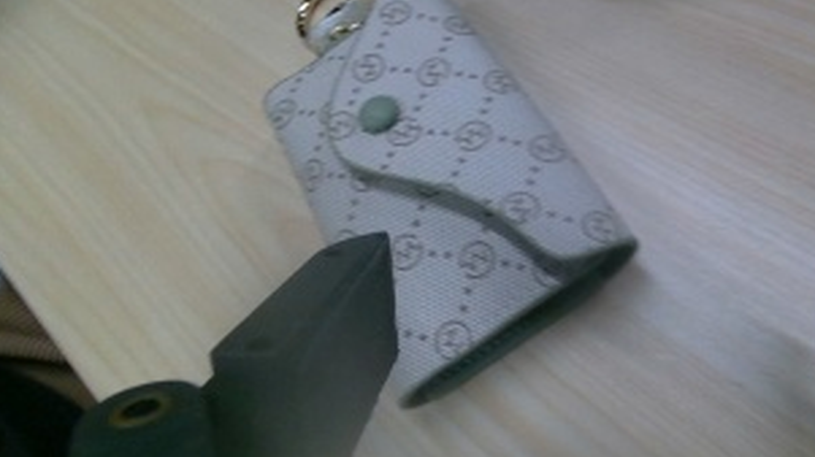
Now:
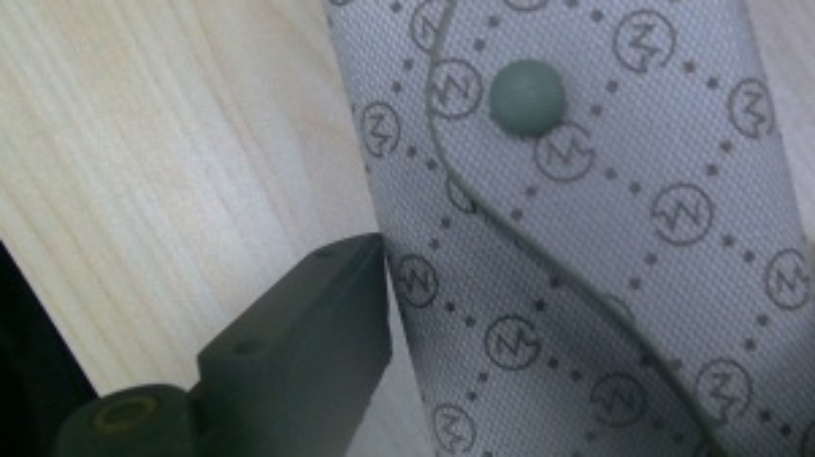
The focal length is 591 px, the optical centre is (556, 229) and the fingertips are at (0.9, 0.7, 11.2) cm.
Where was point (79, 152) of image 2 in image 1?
[138, 298]
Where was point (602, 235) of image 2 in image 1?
[432, 159]
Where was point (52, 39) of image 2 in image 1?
[124, 238]
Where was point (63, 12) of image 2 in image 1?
[131, 221]
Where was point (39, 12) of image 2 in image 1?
[116, 227]
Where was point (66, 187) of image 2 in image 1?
[127, 322]
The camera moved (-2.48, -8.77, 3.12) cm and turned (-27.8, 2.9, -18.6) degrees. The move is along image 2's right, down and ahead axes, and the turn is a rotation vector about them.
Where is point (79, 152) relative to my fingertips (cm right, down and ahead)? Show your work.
Match in image 1: (138, 298)
Lens distortion: small
Corrected for the turn = (138, 298) rotated by (27.8, -2.9, 18.6) degrees = (84, -172)
Disparity in y = -172 − 152 = -324 px
Pixels from centre = -172 − 229 = -401 px
Depth = (focal length × move down − pixels from centre × move ahead) ÷ disparity = (591 × (-8.77) − (-401) × 3.12) ÷ (-324) = (-5183.07 − (-1251.12)) ÷ (-324) = -3931.95 ÷ (-324) = 12.1 cm
Right of the camera = (x − centre x) × depth ÷ focal length = (79 − 556) × 12.1 ÷ 591 = -9.8 cm
Down from the camera = (y − centre y) × depth ÷ focal length = (152 − 229) × 12.1 ÷ 591 = -1.6 cm
From the fingertips = (right, down, depth) − fingertips = (-9.8, -1.6, 12.1) − (0.9, 0.7, 11.2) = (-10.7, -2.3, 0.9) cm
Is that point where the fingertips would close? no
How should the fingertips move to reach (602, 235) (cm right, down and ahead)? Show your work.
Match in image 1: (432, 159)
Lens distortion: small
Corrected for the turn = (432, 159) rotated by (27.8, -2.9, 18.6) degrees = (459, -231)
Disparity in y = -231 − 235 = -466 px
Pixels from centre = -231 − 229 = -460 px
Depth = (focal length × move down − pixels from centre × move ahead) ÷ disparity = (591 × (-8.77) − (-460) × 3.12) ÷ (-466) = (-5183.07 − (-1435.2)) ÷ (-466) = -3747.87 ÷ (-466) = 8.0 cm
Right of the camera = (x − centre x) × depth ÷ focal length = (602 − 556) × 8.0 ÷ 591 = 0.6 cm
Down from the camera = (y − centre y) × depth ÷ focal length = (235 − 229) × 8.0 ÷ 591 = 0.1 cm
From the fingertips = (right, down, depth) − fingertips = (0.6, 0.1, 8.0) − (0.9, 0.7, 11.2) = (-0.3, -0.6, -3.2) cm
Is that point where the fingertips would close? maybe
